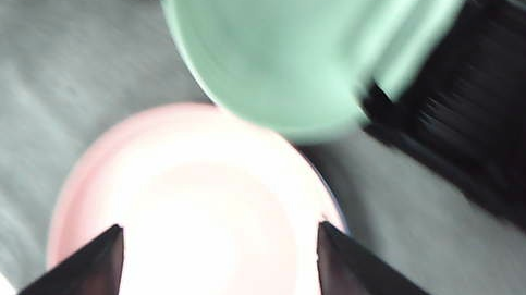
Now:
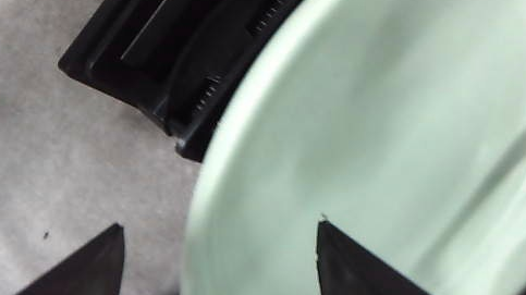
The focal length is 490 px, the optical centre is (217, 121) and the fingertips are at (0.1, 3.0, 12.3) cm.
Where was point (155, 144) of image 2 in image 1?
[149, 9]
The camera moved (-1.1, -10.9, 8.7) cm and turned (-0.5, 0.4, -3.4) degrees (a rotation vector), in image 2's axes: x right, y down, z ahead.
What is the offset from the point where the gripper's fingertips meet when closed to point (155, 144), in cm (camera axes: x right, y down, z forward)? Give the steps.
In image 1: (149, 9)
Lens distortion: small
With the camera's turn undone = (149, 9) rotated by (0.5, -0.4, 3.4) degrees = (152, 0)
Parallax in y = 0 - 144 = -144 px
Pixels from centre = 0 - 121 = -121 px
Depth = (focal length * move down - pixels from centre * move ahead) / parallax = (490 * (-10.9) - (-121) * 8.7) / (-144) = (-5341 - (-1052.7)) / (-144) = -4288.3 / (-144) = 29.8 cm
Right of the camera = (x - centre x) * depth / focal length = (155 - 217) * 29.8 / 490 = -3.8 cm
Down from the camera = (y - centre y) * depth / focal length = (144 - 121) * 29.8 / 490 = 1.4 cm
From the fingertips = (right, down, depth) - fingertips = (-3.8, 1.4, 29.8) - (0.1, 3.0, 12.3) = (-3.9, -1.6, 17.5) cm
Would the fingertips close on that exact spot? no
